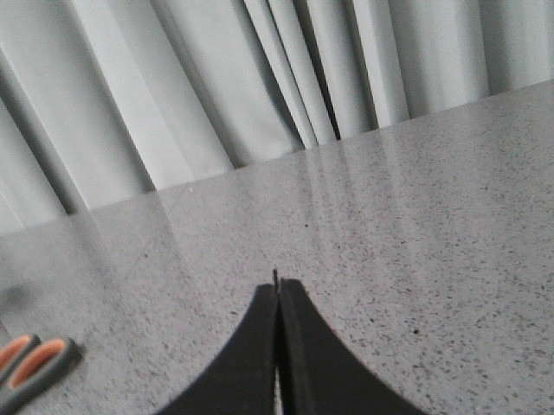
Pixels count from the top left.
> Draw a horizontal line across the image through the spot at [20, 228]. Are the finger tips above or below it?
below
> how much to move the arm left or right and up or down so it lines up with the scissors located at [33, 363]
left: 6.9 inches / down: 5.8 inches
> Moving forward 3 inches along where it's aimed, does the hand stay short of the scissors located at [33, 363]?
yes
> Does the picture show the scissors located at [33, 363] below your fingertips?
yes
